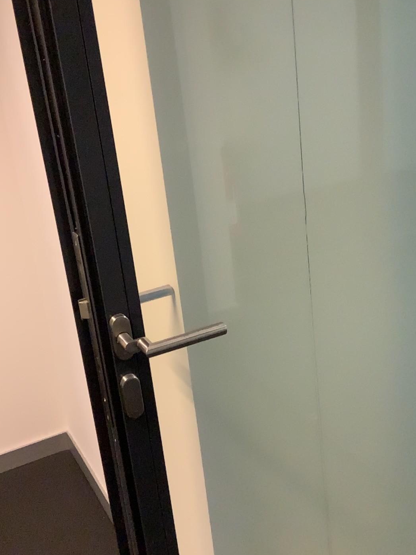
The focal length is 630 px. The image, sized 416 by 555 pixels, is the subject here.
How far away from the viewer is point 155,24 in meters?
0.98

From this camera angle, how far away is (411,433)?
149cm

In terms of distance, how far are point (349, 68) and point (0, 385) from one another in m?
1.87

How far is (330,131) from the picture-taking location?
3.90 feet

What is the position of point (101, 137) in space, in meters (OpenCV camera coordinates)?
(-0.15, -0.19, 0.87)

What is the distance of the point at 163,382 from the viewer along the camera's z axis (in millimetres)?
1174

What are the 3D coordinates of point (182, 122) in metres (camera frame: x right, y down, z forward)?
(-0.04, -0.26, 1.05)

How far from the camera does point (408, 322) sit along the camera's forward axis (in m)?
1.40

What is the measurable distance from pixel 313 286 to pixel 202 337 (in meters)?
0.41

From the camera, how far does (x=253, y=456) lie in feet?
4.19

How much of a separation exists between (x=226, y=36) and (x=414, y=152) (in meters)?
0.48

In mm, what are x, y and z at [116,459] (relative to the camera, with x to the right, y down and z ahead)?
(-150, 297, 1036)

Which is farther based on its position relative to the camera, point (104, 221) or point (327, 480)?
point (327, 480)

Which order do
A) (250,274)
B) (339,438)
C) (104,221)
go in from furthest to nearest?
(339,438) → (250,274) → (104,221)

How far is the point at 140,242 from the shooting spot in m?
1.18

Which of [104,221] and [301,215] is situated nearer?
[104,221]

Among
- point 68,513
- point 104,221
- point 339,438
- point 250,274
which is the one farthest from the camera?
point 68,513

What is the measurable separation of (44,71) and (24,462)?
207 cm

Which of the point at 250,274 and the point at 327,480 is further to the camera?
the point at 327,480

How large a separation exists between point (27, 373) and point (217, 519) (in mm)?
1427

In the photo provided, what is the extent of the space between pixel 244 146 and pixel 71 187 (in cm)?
36

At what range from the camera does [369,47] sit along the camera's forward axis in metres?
1.18

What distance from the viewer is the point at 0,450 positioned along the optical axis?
8.35ft
